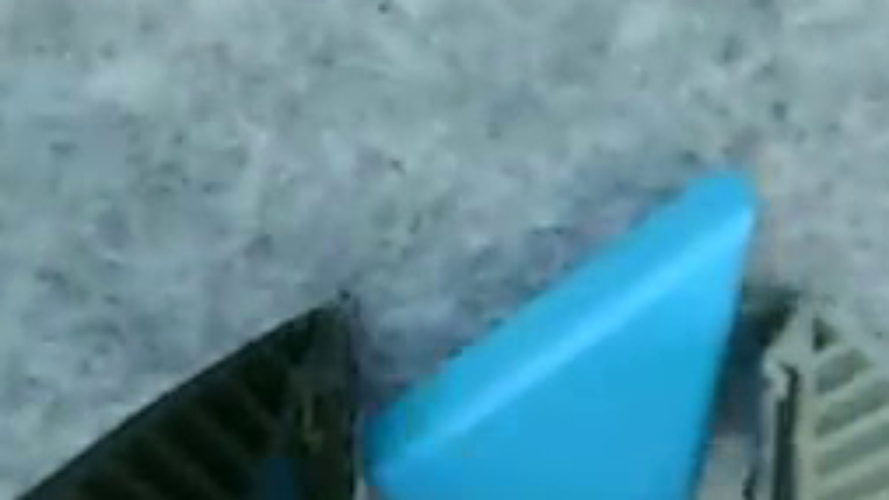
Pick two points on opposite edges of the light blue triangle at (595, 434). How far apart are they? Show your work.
Physical size ~ 2.2 cm
Edge pixels: (404, 397), (703, 455)
Size in the image = sqrt((703 - 404)**2 + (455 - 397)**2) = 305 px
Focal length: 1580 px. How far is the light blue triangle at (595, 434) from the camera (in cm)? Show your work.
Depth = focal length * physical size / size in the image = 1580 * 2.2 / 305 = 11.4 cm
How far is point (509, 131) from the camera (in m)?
0.111
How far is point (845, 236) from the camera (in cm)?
11.5
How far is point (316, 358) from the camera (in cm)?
11.4
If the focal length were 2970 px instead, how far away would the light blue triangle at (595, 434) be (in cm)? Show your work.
Depth = focal length * physical size / size in the image = 2970 * 2.2 / 305 = 21.4 cm
